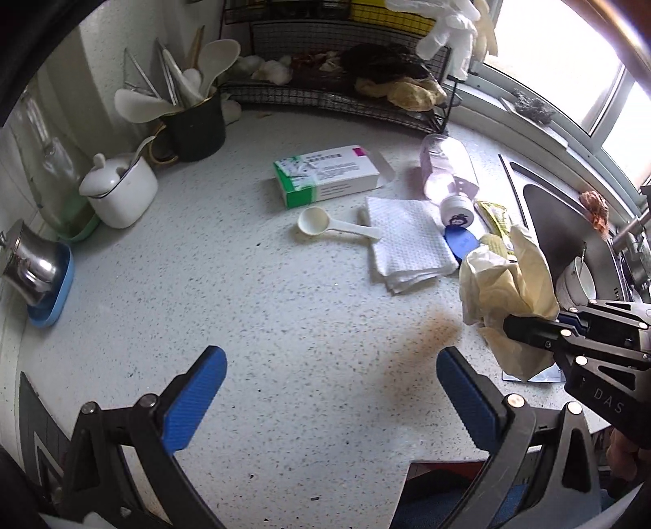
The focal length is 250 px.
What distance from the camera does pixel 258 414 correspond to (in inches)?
6.55

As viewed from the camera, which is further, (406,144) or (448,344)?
(406,144)

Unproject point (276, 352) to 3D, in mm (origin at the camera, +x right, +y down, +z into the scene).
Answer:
(-42, 64, 190)

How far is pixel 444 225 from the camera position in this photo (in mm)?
245

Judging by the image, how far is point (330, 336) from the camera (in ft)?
0.654

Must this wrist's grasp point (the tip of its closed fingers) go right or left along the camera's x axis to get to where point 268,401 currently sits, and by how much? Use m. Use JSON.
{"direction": "left", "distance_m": 0.048}

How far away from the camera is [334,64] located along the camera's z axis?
288mm

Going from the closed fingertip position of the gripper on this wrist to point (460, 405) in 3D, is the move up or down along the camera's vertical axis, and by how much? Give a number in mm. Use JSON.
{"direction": "down", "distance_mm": 18}

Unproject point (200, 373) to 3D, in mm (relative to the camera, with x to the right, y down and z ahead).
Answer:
(-51, 39, 83)

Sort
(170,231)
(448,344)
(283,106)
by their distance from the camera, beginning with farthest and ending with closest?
(283,106), (170,231), (448,344)

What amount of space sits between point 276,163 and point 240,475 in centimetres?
30.6

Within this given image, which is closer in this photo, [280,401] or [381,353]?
[280,401]

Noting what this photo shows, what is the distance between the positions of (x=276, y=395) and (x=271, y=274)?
0.347ft

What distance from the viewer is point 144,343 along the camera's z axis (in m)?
0.180

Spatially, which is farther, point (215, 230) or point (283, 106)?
point (283, 106)

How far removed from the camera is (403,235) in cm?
24.2

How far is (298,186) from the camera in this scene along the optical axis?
0.238 m

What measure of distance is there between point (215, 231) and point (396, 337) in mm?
205

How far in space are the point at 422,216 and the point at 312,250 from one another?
0.406 ft

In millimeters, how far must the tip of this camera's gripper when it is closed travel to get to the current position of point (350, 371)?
73

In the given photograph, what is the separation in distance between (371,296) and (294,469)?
0.162 m

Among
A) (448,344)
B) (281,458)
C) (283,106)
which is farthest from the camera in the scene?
(283,106)

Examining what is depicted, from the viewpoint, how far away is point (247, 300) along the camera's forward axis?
0.208 m

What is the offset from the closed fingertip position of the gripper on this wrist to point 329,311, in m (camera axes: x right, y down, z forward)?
(0.000, -0.003, 0.079)

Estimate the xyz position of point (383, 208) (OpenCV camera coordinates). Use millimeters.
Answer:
(57, -69, 252)

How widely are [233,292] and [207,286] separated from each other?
2.8 centimetres

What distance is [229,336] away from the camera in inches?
7.58
